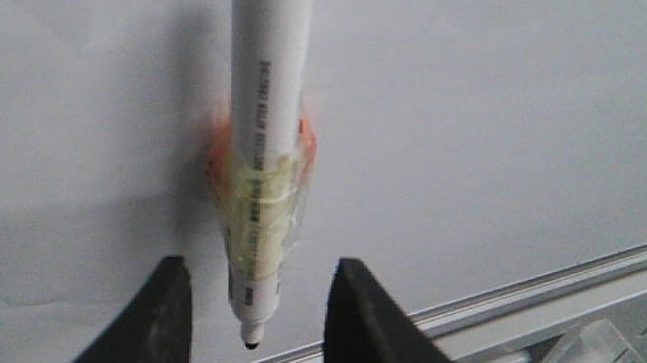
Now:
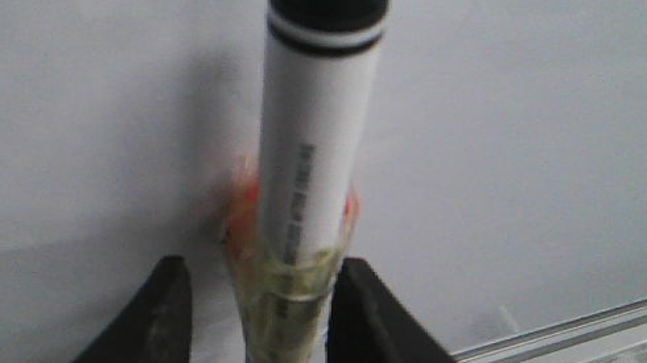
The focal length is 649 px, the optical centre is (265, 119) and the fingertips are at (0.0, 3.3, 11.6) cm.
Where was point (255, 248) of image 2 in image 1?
[231, 164]
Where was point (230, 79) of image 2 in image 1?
[207, 31]
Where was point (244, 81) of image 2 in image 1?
[218, 32]
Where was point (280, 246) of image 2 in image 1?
[250, 153]
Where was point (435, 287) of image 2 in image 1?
[391, 238]
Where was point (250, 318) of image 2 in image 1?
[231, 233]
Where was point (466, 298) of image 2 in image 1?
[421, 252]
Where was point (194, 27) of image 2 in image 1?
out of view
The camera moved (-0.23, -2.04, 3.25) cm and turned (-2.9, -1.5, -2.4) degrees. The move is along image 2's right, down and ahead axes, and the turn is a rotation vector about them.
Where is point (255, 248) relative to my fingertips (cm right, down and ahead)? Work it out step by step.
Same point in image 1: (231, 164)
Lens distortion: small
Without the rotation = (231, 164) rotated by (2.9, 1.5, 2.4) degrees = (247, 130)
Disparity in y = 130 - 248 = -118 px
Pixels from centre = 130 - 119 = 11 px
Depth = (focal length · move down - pixels from centre · move ahead) / disparity = (649 · (-2.04) - 11 · 3.25) / (-118) = (-1323.96 - 35.75) / (-118) = -1359.71 / (-118) = 11.5 cm
Right of the camera = (x - centre x) · depth / focal length = (255 - 265) · 11.5 / 649 = -0.2 cm
Down from the camera = (y - centre y) · depth / focal length = (248 - 119) · 11.5 / 649 = 2.3 cm
From the fingertips = (right, down, depth) - fingertips = (-0.2, 2.3, 11.5) - (0.0, 3.3, 11.6) = (-0.2, -1.0, -0.1) cm
Is that point where the fingertips would close? yes
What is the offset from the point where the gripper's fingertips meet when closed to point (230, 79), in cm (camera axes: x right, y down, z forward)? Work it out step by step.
Same point in image 1: (207, 31)
Lens distortion: small
Without the rotation = (207, 31) rotated by (2.9, 1.5, 2.4) degrees = (228, -5)
Disparity in y = -5 - 79 = -84 px
Pixels from centre = -5 - 119 = -124 px
Depth = (focal length · move down - pixels from centre · move ahead) / disparity = (649 · (-2.04) - (-124) · 3.25) / (-84) = (-1323.96 - (-403)) / (-84) = -920.96 / (-84) = 11.0 cm
Right of the camera = (x - centre x) · depth / focal length = (230 - 265) · 11.0 / 649 = -0.6 cm
Down from the camera = (y - centre y) · depth / focal length = (79 - 119) · 11.0 / 649 = -0.7 cm
From the fingertips = (right, down, depth) - fingertips = (-0.6, -0.7, 11.0) - (0.0, 3.3, 11.6) = (-0.6, -4.0, -0.6) cm
Is that point where the fingertips would close? no
